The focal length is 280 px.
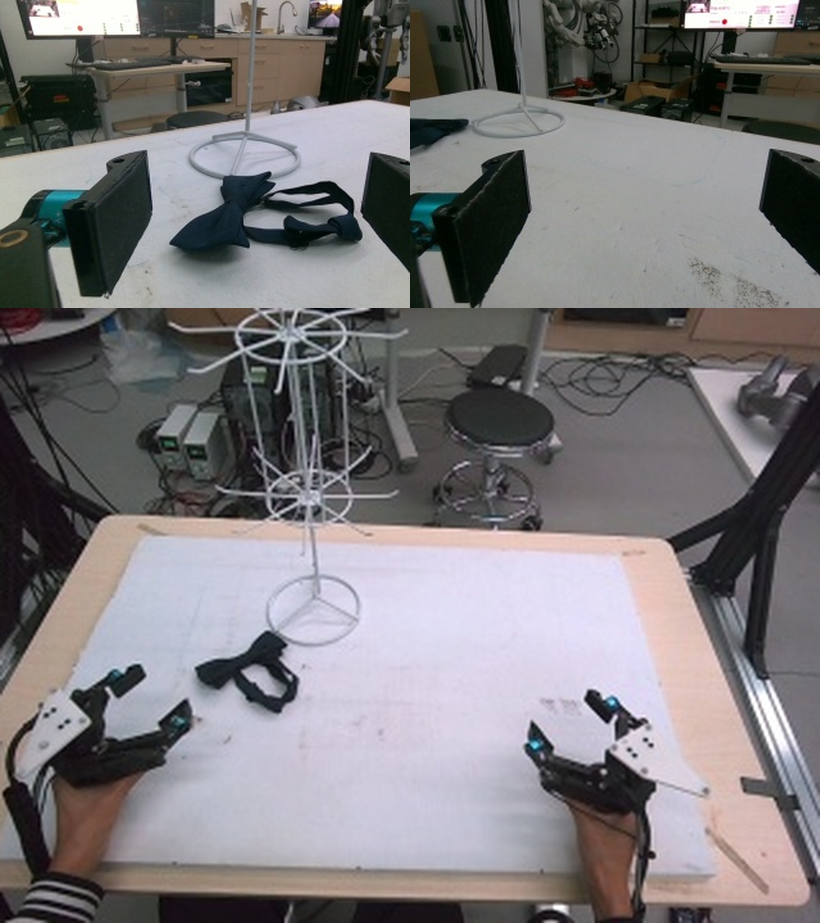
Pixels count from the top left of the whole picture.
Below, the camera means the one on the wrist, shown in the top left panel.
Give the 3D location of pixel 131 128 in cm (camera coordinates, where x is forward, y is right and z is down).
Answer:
(263.6, -67.2, -23.0)

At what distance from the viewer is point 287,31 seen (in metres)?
3.33

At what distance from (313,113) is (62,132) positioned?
138.8 centimetres

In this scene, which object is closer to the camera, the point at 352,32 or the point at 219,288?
the point at 219,288

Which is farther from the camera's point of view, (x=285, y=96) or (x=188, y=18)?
(x=285, y=96)

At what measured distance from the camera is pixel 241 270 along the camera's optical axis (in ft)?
0.58

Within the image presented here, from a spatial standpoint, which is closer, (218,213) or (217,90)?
(218,213)

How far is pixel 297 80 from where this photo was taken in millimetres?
3349

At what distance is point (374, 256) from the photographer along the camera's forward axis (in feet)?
0.59

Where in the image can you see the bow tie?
(259, 213)

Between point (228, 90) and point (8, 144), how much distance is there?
209.7cm

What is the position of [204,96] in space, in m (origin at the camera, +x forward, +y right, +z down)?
(2.854, -0.001, -0.582)

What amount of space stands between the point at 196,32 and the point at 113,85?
1026mm

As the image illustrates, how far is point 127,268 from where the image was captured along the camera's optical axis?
0.597ft

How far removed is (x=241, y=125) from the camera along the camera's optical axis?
483 mm

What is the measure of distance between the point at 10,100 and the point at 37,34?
4.565 ft

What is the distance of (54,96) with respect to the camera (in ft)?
8.07

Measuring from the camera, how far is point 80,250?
0.227ft
